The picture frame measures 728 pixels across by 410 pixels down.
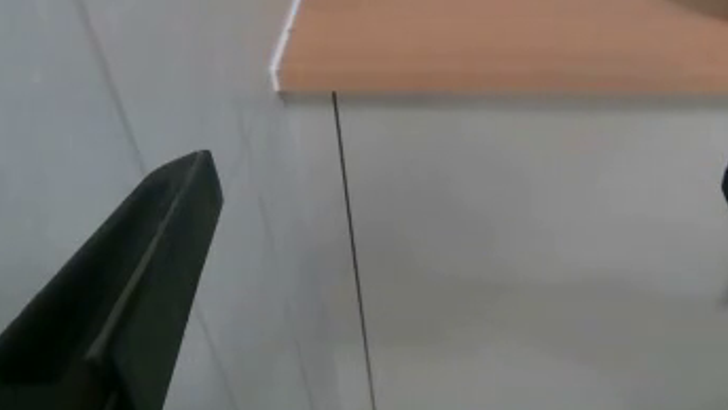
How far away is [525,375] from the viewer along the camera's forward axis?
75.6 centimetres

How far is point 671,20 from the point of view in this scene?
0.492 metres

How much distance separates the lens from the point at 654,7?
509mm

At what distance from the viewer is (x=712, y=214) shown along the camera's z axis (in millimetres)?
545

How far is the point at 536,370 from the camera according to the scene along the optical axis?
2.461ft

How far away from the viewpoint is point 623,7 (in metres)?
0.511

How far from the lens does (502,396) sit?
2.609 feet
